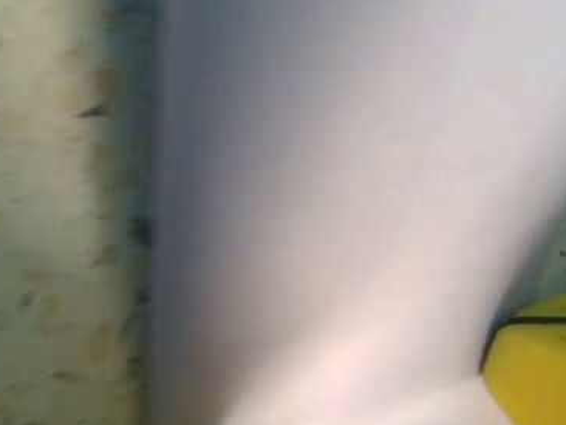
[INFO] sensor-to-spot at pixel (99, 23) distance: 6.4 centimeters
[INFO] estimated depth of the spot at pixel (401, 215): 10.3 centimeters
[INFO] further back: the spot at pixel (285, 393) or the spot at pixel (150, 207): the spot at pixel (285, 393)
